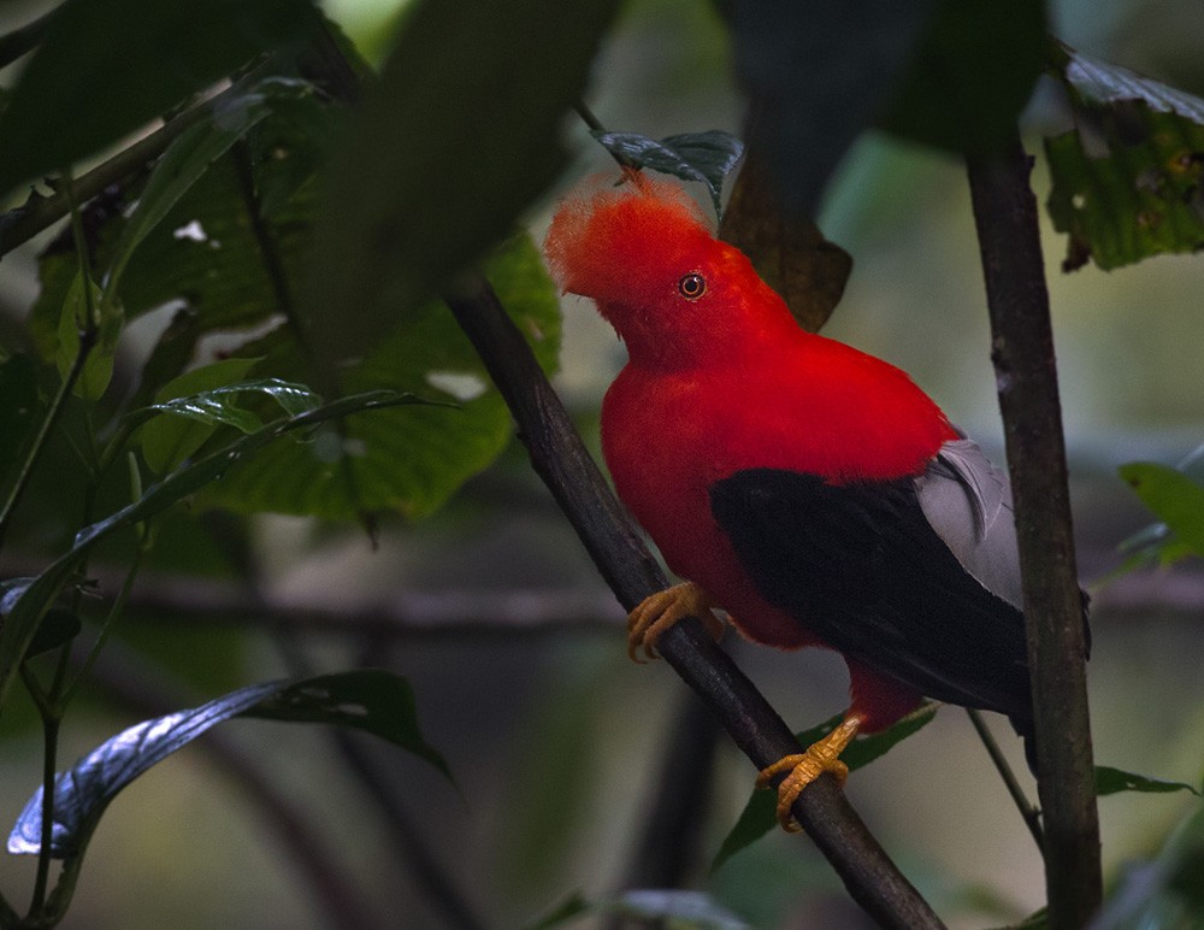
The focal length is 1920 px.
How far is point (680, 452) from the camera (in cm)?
74.4
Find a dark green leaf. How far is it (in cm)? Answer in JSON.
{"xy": [189, 724], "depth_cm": 65.8}
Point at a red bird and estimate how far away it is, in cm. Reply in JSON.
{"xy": [790, 478], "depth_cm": 73.3}
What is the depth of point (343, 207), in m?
0.423
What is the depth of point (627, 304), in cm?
76.7
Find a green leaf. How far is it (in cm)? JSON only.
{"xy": [409, 435], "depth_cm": 84.8}
